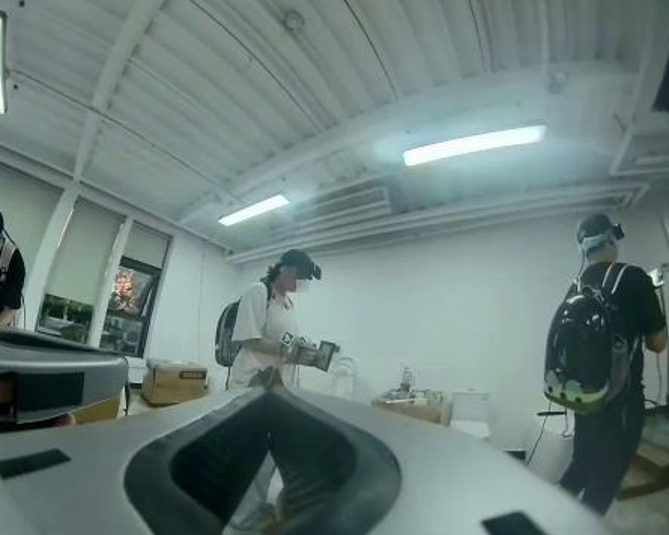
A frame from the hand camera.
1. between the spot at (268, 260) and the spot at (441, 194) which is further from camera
The spot at (268, 260).
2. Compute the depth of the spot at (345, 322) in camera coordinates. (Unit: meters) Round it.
3.0 m.
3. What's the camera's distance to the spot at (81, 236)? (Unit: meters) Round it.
1.8 m.
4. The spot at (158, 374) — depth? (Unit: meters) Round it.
1.9 m.
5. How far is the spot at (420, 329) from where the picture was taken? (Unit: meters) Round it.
2.5 m.
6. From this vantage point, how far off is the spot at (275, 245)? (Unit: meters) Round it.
3.4 m.
